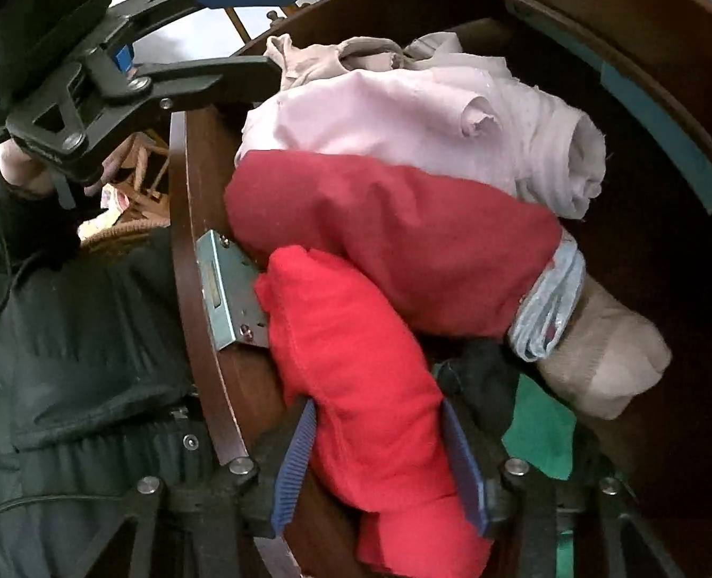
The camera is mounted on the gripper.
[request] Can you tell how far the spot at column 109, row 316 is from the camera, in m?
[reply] approximately 0.192 m
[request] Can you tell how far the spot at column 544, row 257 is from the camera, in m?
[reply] approximately 0.101 m
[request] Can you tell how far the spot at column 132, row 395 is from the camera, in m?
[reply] approximately 0.160 m
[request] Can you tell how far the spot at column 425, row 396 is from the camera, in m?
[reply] approximately 0.101 m
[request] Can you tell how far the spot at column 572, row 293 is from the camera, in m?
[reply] approximately 0.102 m
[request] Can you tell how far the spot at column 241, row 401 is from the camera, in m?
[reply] approximately 0.108 m
